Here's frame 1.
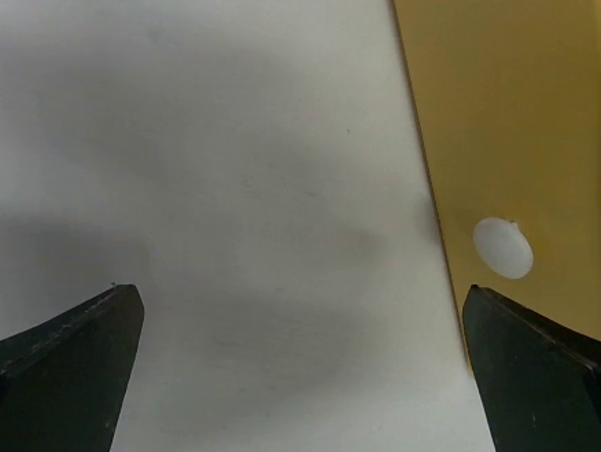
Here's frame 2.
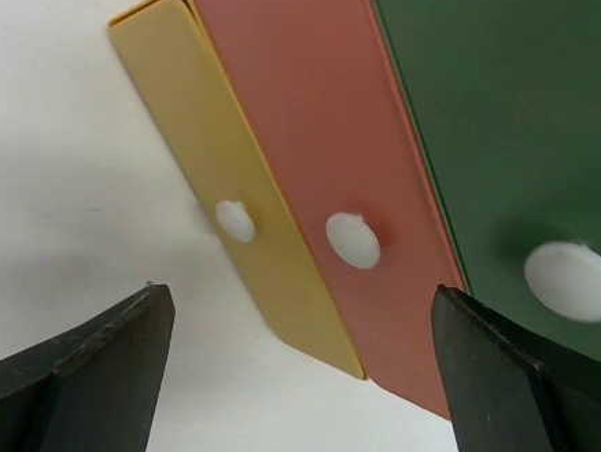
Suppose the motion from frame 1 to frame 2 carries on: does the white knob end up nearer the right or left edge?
Left.
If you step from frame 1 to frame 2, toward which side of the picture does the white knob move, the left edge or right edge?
Left edge.
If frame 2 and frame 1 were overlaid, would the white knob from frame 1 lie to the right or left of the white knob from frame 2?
Right.
